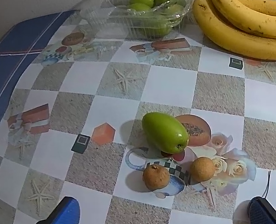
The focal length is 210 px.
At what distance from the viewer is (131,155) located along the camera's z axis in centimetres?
23.2

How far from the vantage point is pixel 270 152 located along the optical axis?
0.649 feet

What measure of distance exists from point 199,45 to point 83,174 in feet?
0.829

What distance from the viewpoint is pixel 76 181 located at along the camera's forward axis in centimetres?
22.8

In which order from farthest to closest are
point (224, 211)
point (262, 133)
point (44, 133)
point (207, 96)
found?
point (44, 133) → point (207, 96) → point (262, 133) → point (224, 211)

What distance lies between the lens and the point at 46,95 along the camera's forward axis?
0.309m

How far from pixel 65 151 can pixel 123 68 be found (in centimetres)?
14.3

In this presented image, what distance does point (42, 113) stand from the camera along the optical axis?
0.294m

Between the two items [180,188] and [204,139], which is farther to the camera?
[204,139]

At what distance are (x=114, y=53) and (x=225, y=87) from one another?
0.591ft

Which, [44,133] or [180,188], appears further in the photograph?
[44,133]

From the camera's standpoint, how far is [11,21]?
535 millimetres

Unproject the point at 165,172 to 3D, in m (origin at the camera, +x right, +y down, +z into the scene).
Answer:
(0.026, 0.060, 0.194)

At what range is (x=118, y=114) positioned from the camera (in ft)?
0.867

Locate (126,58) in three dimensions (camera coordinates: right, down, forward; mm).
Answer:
(-18, -84, 313)

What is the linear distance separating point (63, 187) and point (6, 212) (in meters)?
0.109

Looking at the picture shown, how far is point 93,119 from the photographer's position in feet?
0.882
